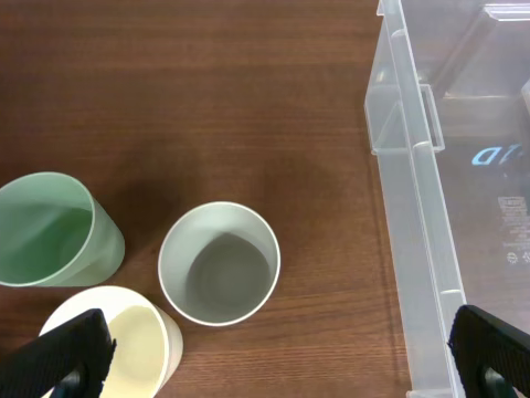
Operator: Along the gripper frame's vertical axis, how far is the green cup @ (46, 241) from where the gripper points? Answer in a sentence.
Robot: In the gripper frame, the vertical correction needed to align with the green cup @ (46, 241) is 0.086 metres down.
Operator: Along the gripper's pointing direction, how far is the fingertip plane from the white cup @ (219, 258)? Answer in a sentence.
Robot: Measured along the approach axis, the fingertips are short of the white cup @ (219, 258) by 0.182 metres.
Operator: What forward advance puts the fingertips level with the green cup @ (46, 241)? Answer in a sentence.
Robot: Counting only the direction the gripper points, the green cup @ (46, 241) is ahead of the jaw tips by 0.175 metres.
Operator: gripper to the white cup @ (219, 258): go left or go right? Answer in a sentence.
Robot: To grasp the white cup @ (219, 258), the jaws have to slide left.
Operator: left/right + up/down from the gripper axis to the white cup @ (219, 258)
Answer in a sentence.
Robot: In the gripper's own frame, pointing the fingers straight at the white cup @ (219, 258) calls for a shift of 0.055 metres left and 0.107 metres down.
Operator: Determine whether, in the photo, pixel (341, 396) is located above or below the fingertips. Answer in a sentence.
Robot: In the photo, pixel (341, 396) is below the fingertips.
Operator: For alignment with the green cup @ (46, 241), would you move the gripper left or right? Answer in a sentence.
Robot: With respect to the fingers, the green cup @ (46, 241) is located on the left.
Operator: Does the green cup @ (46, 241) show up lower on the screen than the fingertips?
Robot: No.
